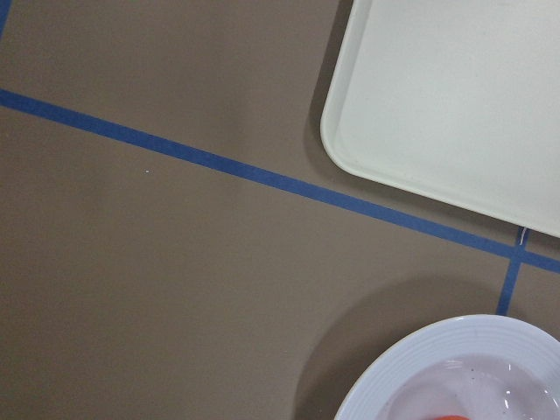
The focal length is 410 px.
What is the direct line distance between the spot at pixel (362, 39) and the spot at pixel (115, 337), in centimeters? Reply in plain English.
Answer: The real-world distance between the spot at pixel (362, 39) and the spot at pixel (115, 337) is approximately 26.7 centimeters.
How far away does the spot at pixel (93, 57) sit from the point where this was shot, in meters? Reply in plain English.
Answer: The spot at pixel (93, 57) is at a depth of 0.264 meters.
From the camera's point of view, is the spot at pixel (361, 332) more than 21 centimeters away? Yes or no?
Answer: yes
